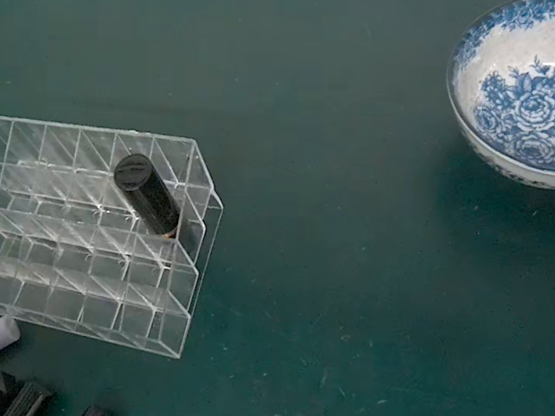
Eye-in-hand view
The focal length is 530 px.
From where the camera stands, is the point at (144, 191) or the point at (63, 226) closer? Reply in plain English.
The point at (144, 191), I think.
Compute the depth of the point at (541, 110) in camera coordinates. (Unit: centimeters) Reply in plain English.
Maybe 34.5 cm.
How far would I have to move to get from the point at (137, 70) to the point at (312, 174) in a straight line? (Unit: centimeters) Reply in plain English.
Roughly 17.3 cm in a straight line.
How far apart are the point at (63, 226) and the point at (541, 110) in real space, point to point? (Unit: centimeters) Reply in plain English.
About 32.0 cm apart.
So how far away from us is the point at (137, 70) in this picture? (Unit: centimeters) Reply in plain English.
42.1 cm from the camera.
